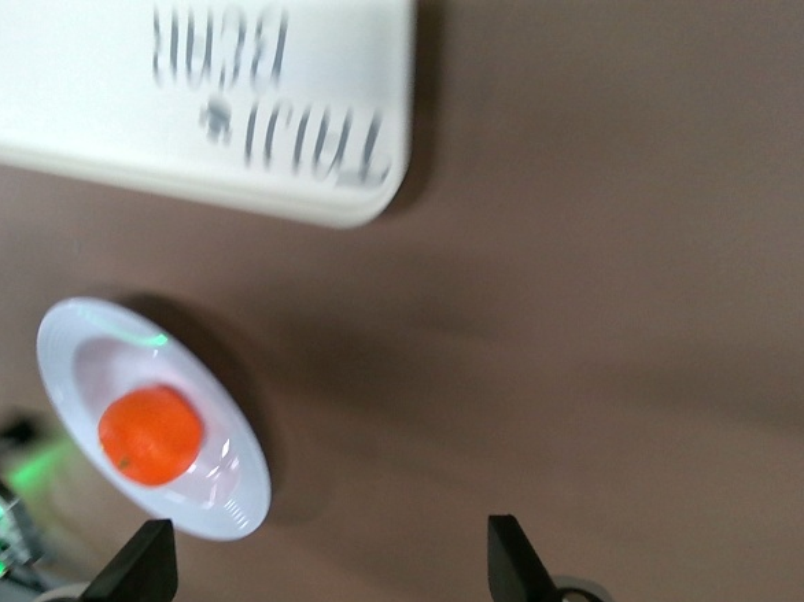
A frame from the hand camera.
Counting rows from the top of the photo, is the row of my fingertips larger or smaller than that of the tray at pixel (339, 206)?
The row number is larger for the fingertips.

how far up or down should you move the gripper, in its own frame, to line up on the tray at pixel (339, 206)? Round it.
The gripper should go 11 cm up.

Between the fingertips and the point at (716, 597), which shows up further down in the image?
In the image, the point at (716, 597) appears further down.

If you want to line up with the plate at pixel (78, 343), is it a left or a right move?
Left, that's it.

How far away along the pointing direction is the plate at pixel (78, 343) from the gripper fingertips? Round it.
23 cm or so.

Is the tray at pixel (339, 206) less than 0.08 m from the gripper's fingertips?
no

